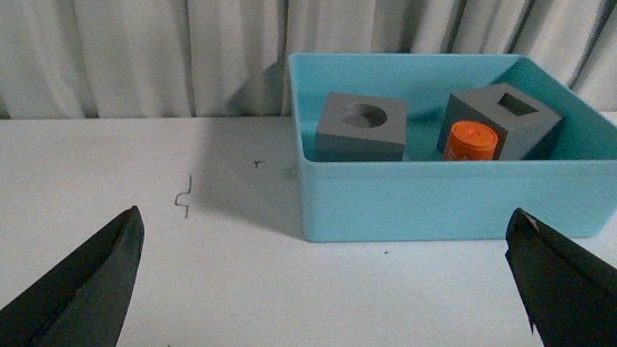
1. How far must I translate sideways so my jaws align with the box seen at x=455, y=197?
15.5 centimeters to the right.
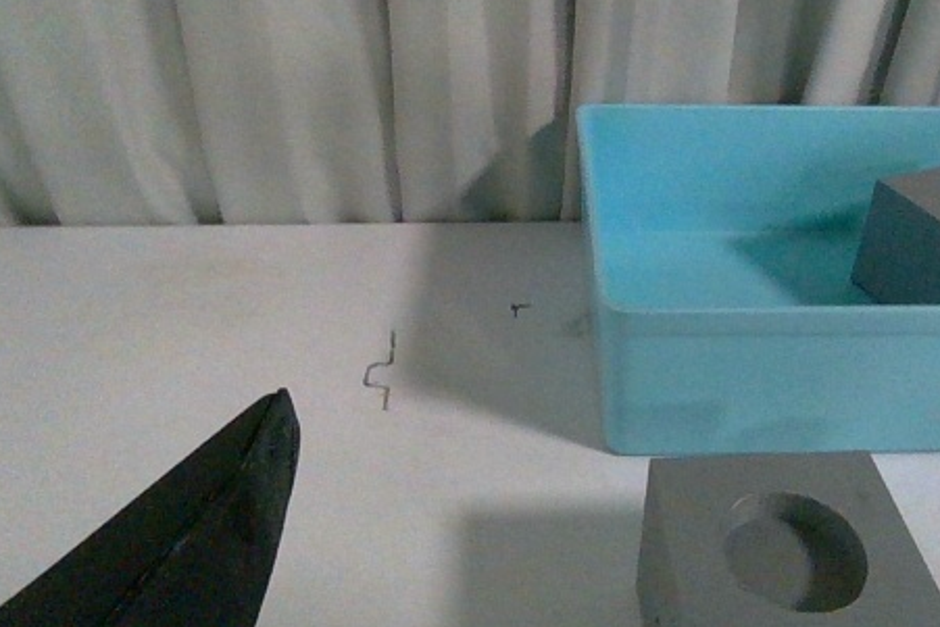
2. How far must I translate sideways so my jaws align with the round-recess cube seen at x=784, y=578?
7.9 centimeters to the right.
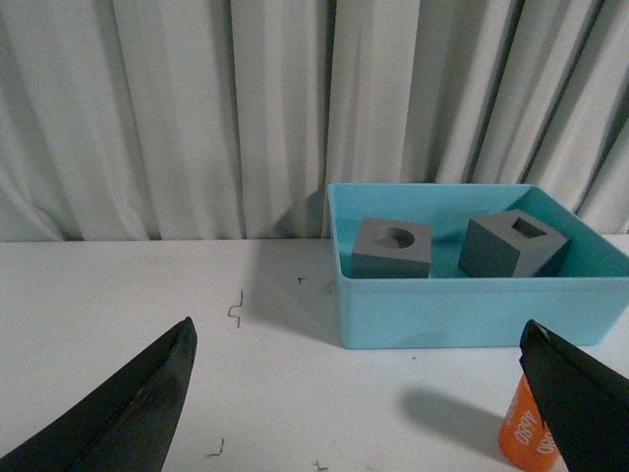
3. How far must I translate sideways so my jaws align with the orange cylinder seen at x=526, y=433?
15.9 centimeters to the right.
